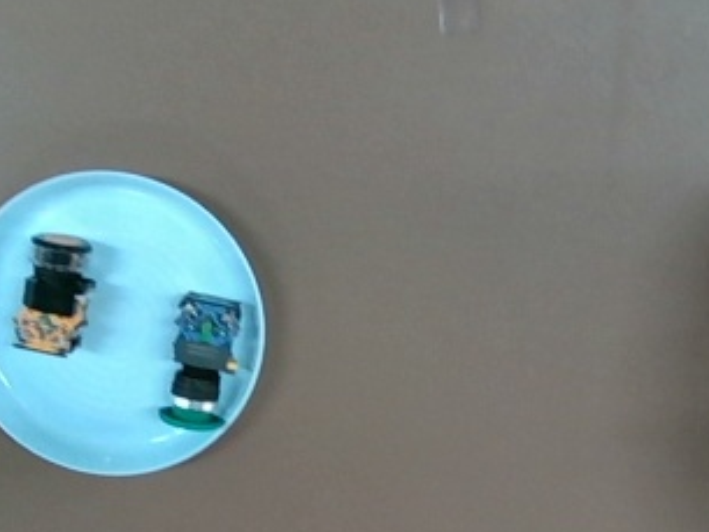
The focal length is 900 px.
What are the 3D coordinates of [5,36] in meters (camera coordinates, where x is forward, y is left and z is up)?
(0.526, 0.201, 0.132)

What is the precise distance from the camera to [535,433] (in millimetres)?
562

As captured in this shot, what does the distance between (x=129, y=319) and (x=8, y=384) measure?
0.086 m

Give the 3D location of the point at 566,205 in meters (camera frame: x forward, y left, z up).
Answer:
(0.545, -0.126, 0.035)

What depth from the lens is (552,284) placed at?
0.551 meters

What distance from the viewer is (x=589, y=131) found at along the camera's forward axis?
540 mm

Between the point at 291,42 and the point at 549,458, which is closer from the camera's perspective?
the point at 291,42

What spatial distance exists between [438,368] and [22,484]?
0.898ft

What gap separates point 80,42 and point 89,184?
0.081 m

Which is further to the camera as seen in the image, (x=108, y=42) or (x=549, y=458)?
(x=549, y=458)

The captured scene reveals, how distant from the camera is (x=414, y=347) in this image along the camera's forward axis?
55.4 cm

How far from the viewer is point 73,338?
20.71 inches

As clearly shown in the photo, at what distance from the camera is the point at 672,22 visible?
21.00 inches

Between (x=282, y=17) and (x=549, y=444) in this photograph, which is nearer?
(x=282, y=17)

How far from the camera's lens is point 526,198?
544mm

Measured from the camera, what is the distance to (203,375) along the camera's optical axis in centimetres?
52.9

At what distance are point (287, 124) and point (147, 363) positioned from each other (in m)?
0.168

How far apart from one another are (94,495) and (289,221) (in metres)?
0.215

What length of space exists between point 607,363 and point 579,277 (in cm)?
5.7

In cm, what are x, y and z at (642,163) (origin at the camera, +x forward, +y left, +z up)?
(54.3, -17.1, 6.0)

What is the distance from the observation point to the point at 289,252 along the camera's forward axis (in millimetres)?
545
